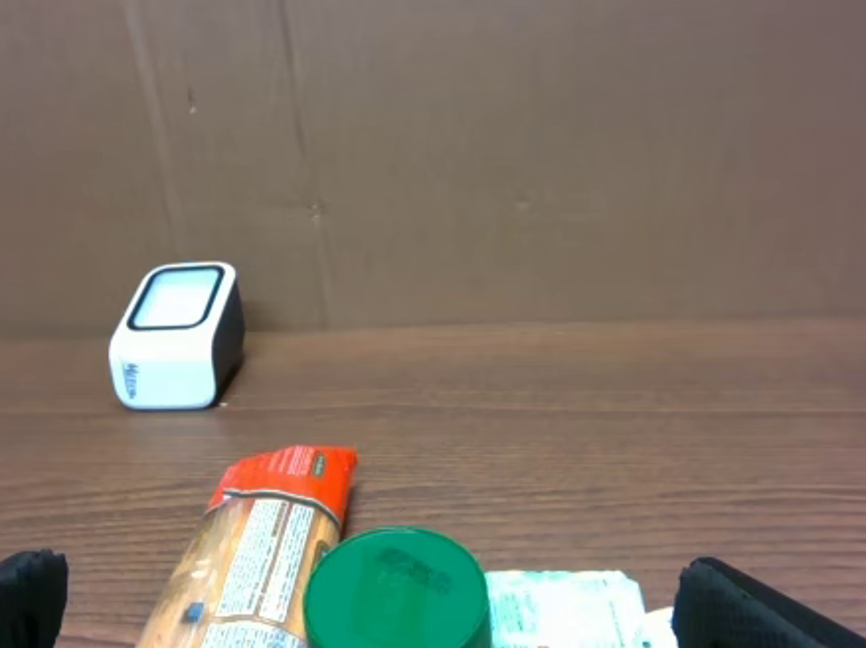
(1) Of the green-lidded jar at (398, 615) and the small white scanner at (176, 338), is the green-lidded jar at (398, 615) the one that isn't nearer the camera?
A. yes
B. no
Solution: B
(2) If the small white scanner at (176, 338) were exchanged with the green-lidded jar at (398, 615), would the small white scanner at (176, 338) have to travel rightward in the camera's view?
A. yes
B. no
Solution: A
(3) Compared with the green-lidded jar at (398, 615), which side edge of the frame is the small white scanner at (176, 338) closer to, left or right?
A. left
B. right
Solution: A
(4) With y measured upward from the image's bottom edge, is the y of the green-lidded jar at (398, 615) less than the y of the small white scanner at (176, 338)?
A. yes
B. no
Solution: A
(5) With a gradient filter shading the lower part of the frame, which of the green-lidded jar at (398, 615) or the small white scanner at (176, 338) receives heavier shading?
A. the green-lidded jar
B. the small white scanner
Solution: A
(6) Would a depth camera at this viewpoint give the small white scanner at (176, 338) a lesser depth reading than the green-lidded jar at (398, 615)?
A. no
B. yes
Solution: A
